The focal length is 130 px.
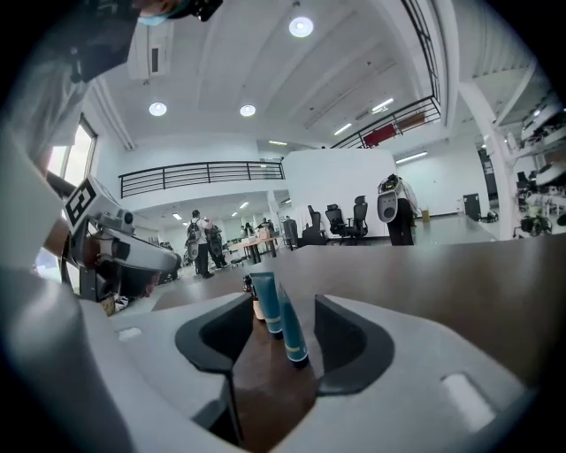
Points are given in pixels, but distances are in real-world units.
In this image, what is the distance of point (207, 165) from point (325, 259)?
4.809 m

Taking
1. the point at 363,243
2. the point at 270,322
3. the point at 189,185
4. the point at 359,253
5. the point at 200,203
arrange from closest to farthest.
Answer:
the point at 270,322, the point at 359,253, the point at 363,243, the point at 189,185, the point at 200,203

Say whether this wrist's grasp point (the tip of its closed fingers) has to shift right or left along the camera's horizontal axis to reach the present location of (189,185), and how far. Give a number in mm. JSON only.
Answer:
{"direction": "left", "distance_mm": 2907}

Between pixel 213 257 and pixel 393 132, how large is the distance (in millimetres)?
6872

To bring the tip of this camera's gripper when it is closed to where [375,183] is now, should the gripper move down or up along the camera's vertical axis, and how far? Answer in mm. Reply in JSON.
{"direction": "up", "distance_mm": 1097}

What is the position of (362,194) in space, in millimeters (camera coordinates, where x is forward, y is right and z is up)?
(3034, 1960, 844)

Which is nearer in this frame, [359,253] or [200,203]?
[359,253]

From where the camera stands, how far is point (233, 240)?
5691 mm

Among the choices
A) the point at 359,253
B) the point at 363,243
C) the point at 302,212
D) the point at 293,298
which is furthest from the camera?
the point at 363,243

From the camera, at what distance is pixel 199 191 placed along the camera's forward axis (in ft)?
11.990

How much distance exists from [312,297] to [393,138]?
534.0 cm

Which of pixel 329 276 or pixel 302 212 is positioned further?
pixel 302 212

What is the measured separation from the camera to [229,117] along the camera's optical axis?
13.221 ft

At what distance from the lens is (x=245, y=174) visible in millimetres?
4600

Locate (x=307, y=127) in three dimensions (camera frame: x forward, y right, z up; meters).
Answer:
(5.900, 1.188, 5.156)

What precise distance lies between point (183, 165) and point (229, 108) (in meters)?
2.558

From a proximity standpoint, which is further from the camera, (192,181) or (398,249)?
(192,181)

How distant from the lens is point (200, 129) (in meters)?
3.657

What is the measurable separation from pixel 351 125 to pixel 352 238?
6772 mm

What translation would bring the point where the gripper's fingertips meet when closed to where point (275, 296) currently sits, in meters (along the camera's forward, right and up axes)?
(0.068, -0.005, -0.044)

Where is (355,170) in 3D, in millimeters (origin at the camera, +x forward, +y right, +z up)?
(3006, 1822, 1461)

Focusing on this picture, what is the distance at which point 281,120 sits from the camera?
526.7 cm

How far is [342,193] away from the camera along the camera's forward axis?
3.448 meters

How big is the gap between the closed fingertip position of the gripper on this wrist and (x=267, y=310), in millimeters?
95

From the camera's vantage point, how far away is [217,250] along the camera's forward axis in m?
3.608

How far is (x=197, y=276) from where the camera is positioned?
3341mm

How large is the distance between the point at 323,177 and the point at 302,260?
3.828 m
